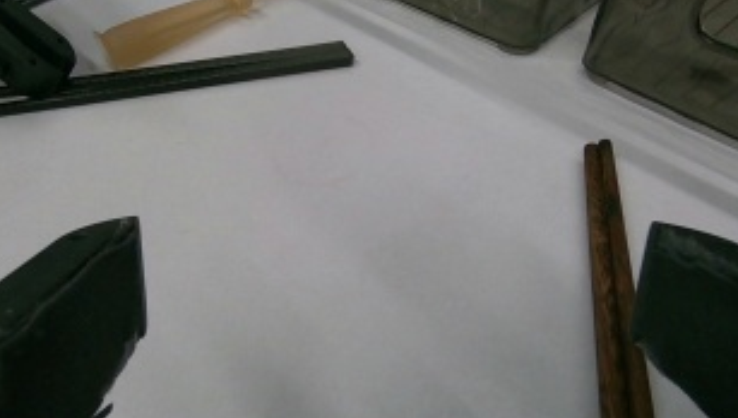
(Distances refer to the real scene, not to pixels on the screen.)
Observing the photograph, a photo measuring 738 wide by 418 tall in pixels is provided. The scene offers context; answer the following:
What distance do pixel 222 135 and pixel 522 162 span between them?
0.384 feet

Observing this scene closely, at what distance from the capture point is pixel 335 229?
176mm

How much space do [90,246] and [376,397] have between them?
92 millimetres

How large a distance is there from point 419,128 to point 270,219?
0.069 metres

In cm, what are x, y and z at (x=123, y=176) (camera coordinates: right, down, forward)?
(-9.6, -1.3, 19.9)

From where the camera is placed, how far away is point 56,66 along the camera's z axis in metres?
0.226

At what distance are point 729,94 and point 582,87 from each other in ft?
0.161

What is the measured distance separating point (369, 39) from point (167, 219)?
0.128m

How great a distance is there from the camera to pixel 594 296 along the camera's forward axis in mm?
151

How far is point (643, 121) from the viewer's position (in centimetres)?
20.0

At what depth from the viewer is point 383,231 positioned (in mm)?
174

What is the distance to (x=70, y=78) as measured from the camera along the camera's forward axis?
0.240m

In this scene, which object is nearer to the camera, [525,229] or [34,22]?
[525,229]

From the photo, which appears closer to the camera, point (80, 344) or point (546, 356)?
point (80, 344)

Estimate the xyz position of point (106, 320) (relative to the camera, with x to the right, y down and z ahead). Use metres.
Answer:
(-0.036, 0.015, 0.069)

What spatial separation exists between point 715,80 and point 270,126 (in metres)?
0.160

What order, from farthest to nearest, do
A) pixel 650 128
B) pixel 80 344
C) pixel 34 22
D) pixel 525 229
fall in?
pixel 34 22 → pixel 650 128 → pixel 525 229 → pixel 80 344

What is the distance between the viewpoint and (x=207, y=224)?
180 millimetres

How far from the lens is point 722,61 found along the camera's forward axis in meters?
0.177

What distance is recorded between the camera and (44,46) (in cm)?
22.2

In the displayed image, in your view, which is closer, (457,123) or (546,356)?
(546,356)

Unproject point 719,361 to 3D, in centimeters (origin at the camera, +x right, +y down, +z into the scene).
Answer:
(4.8, 2.1, 7.5)

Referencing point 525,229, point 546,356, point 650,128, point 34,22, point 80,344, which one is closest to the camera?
point 80,344
